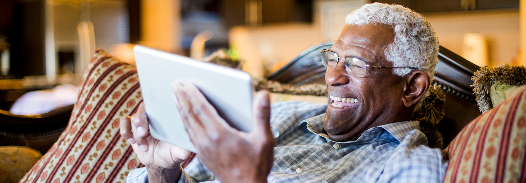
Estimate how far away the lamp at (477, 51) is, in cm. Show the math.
Endpoints: (478, 33), (478, 65)
Real size ~ 28.8 cm
Size in the image = 65 - 33 = 32 px
Focal length ~ 360 px
Distance from the camera = focal length * real size / size in the image = 360 * 28.8 / 32 = 324.0 cm
